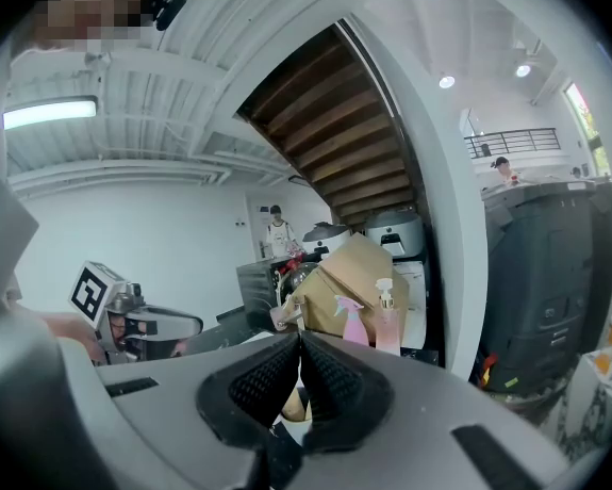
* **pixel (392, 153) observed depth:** 1.6 m.
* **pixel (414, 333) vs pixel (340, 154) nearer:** Pixel (414, 333).
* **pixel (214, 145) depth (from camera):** 1.9 m.
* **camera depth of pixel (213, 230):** 2.4 m.
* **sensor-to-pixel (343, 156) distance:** 1.9 m.
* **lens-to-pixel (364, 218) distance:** 2.6 m.
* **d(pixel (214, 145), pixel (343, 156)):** 1.8 m.
